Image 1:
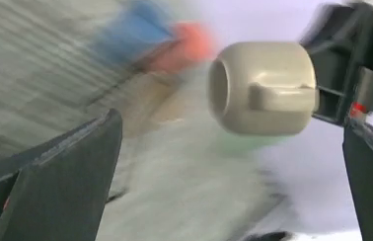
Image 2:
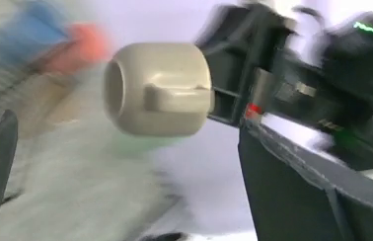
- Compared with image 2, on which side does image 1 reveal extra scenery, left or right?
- left
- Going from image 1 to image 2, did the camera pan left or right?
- right
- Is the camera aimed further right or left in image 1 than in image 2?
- left
